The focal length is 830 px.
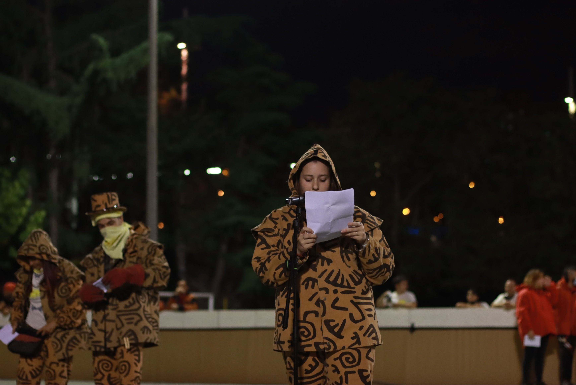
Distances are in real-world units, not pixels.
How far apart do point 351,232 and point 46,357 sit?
4.82 meters

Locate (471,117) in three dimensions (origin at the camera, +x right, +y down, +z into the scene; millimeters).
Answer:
(8394, -3433, 37781)

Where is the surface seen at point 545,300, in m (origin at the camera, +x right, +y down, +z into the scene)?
(3.58, 1.50, 11.48)

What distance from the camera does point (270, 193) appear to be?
105ft

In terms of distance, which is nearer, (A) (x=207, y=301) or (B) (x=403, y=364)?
(B) (x=403, y=364)

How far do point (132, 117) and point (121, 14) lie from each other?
3.76m

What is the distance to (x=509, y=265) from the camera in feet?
113

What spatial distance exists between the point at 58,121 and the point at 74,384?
599 inches

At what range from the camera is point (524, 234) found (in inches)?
1352

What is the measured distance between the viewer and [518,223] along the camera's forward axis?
1384 inches

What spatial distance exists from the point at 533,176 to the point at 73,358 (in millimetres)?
26541

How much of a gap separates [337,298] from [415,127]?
1349 inches

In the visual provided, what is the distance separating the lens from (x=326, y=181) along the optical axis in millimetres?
4496

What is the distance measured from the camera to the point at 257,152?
32.3m

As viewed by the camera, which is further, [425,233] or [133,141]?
[425,233]

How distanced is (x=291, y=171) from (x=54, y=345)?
171 inches

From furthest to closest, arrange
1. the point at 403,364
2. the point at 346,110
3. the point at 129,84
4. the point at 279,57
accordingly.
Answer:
the point at 346,110 > the point at 279,57 > the point at 129,84 > the point at 403,364

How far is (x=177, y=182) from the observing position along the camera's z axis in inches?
1221

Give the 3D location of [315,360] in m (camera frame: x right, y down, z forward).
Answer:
(0.14, 0.88, 4.34)

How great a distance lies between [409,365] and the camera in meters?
12.1

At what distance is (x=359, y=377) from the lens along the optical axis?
4.29 m

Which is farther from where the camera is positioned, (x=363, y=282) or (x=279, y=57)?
(x=279, y=57)

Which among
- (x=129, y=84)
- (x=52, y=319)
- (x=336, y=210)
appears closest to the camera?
(x=336, y=210)
